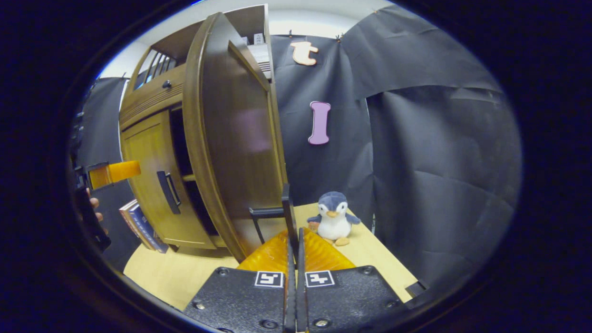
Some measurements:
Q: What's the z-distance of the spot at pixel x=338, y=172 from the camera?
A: 1047 millimeters.
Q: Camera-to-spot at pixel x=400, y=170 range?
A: 636 millimeters.
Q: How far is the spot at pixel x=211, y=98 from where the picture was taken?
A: 95 millimeters.
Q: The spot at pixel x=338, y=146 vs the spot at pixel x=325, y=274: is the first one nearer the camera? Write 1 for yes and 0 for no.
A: 0
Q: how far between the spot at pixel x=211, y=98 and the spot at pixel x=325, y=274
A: 152 millimeters.
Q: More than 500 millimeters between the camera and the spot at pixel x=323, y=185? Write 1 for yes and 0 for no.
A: 1
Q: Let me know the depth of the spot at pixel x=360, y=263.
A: 366 millimeters.
